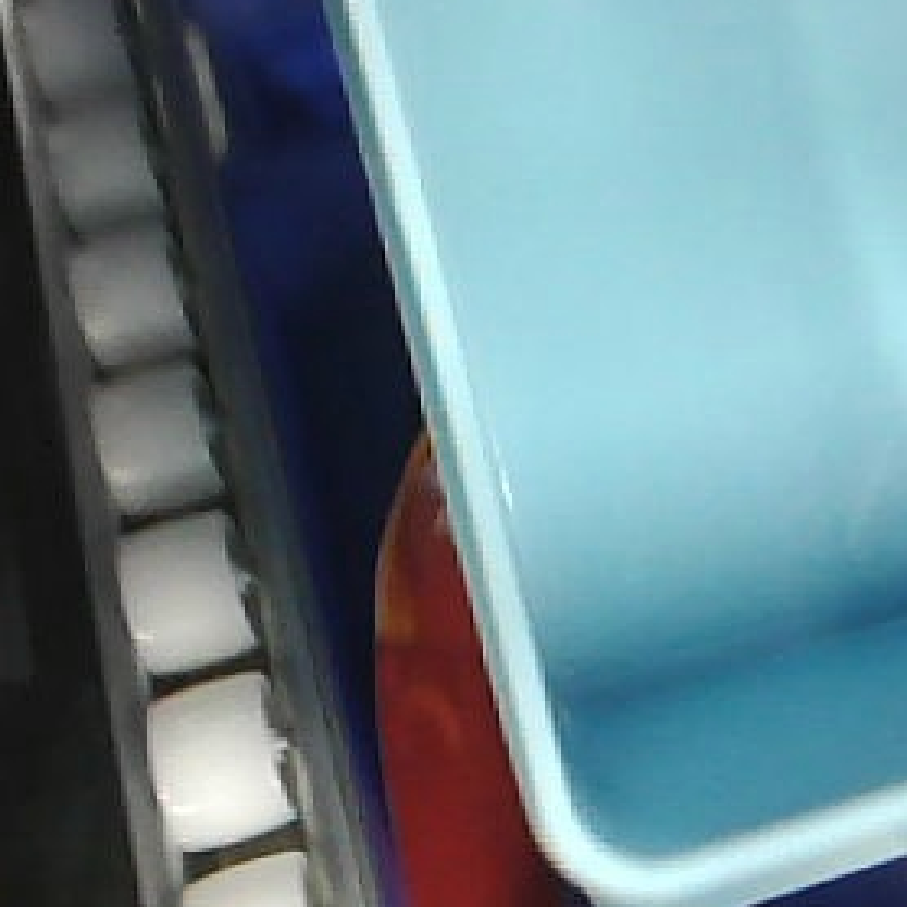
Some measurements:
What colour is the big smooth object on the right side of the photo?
It is light blue.
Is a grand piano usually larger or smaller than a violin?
A grand piano is much larger than a violin.
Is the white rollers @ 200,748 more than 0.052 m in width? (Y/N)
N
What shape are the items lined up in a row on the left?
Short, rounded cylinders
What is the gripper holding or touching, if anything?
It can't be told from this photo, because no gripper fingers are clearly in view.
